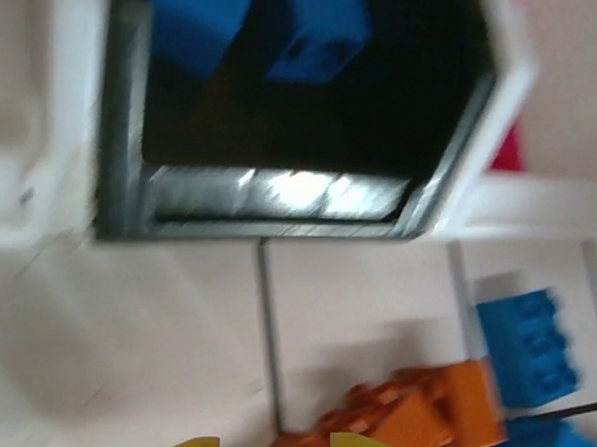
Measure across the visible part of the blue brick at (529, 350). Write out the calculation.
Real size ≈ 4.7 cm
Edge pixels: (514, 297), (544, 403)
Size in pixels = √((544 − 514)² + (403 − 297)²) = 110 px
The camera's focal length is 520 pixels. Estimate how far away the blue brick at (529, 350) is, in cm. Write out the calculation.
Distance from the camera = focal length × real size / size in pixels = 520 × 4.7 / 110 = 22.2 cm
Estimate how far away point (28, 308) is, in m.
0.165
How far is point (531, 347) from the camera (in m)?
0.221
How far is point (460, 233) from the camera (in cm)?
20.2
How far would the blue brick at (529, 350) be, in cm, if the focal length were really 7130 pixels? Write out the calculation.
Distance from the camera = focal length × real size / size in pixels = 7130 × 4.7 / 110 = 304.6 cm
